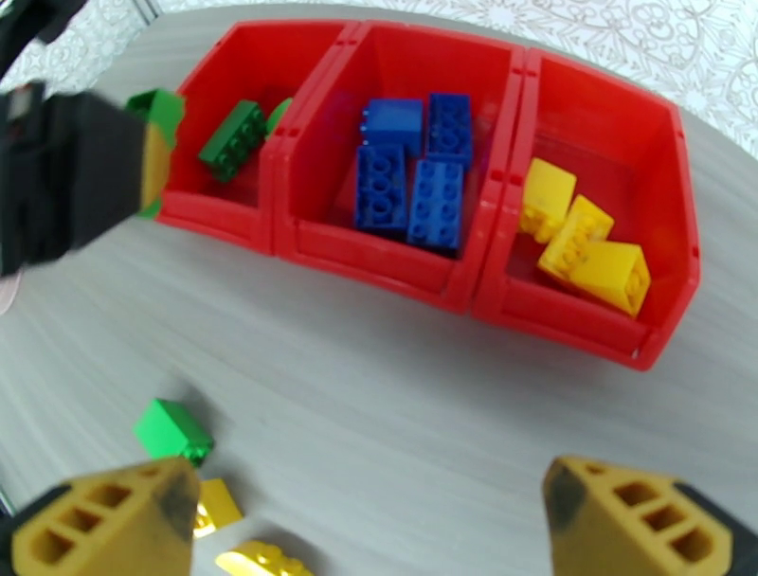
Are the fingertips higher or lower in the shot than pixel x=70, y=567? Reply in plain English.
In the shot, the fingertips appear higher than pixel x=70, y=567.

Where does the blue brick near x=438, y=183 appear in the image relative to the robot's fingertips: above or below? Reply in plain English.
In the image, the blue brick near x=438, y=183 is above the robot's fingertips.

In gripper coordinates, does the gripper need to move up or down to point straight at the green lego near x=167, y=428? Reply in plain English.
In the gripper's frame, pointing straight at the green lego near x=167, y=428 requires the gripper to move down.

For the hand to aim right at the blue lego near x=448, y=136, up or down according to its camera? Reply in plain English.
It has to go up to point at the blue lego near x=448, y=136.

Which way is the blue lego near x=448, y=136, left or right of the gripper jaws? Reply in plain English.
That's right.

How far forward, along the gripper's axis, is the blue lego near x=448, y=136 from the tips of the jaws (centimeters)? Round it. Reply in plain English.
Estimated 22 centimeters.

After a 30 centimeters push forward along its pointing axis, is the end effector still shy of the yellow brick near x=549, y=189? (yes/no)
no

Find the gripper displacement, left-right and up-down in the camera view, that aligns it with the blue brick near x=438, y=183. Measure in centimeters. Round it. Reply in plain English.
Translate 4 centimeters to the right and 3 centimeters up.

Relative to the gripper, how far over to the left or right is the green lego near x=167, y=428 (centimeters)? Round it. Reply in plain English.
Looks like 13 centimeters to the left.

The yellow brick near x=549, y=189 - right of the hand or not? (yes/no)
yes

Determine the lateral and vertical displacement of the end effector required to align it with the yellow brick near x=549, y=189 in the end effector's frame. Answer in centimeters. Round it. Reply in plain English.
Aligning the claw with the yellow brick near x=549, y=189 in the end effector's frame takes 11 centimeters to the right and 4 centimeters up.

